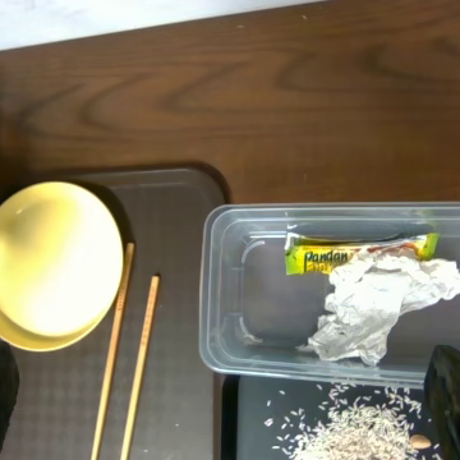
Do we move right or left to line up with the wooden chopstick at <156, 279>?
left
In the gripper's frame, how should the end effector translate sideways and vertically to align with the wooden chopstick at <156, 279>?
left: 66 mm, down: 164 mm
